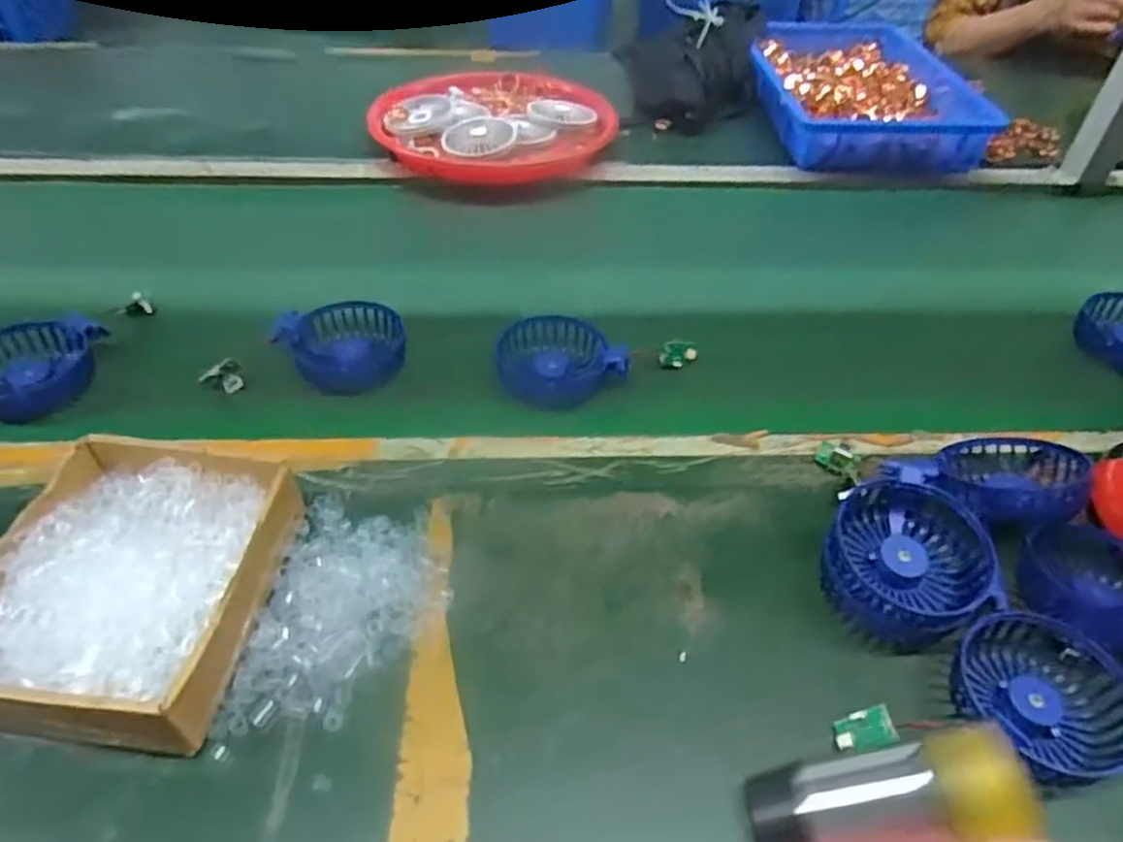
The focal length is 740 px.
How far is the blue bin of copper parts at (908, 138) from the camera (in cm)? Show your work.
Edges: (766, 115), (1008, 115)
Physical size ≈ 32.1 cm
Size in pixels = 1008 - 766 = 242 px
Depth = focal length · physical size / size in pixels = 740 · 32.1 / 242 = 98.2 cm
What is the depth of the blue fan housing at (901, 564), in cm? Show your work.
Edges: (819, 576), (1003, 577)
Physical size ≈ 11.3 cm
Size in pixels = √((1003 - 819)² + (577 - 576)²) = 184 px
Depth = focal length · physical size / size in pixels = 740 · 11.3 / 184 = 45.4 cm
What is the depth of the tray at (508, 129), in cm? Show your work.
Edges: (366, 127), (619, 127)
Physical size ≈ 30.4 cm
Size in pixels = 619 - 366 = 253 px
Depth = focal length · physical size / size in pixels = 740 · 30.4 / 253 = 88.9 cm
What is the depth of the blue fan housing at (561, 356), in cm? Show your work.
Edges: (494, 360), (629, 360)
Physical size ≈ 11.1 cm
Size in pixels = 629 - 494 = 135 px
Depth = focal length · physical size / size in pixels = 740 · 11.1 / 135 = 60.8 cm
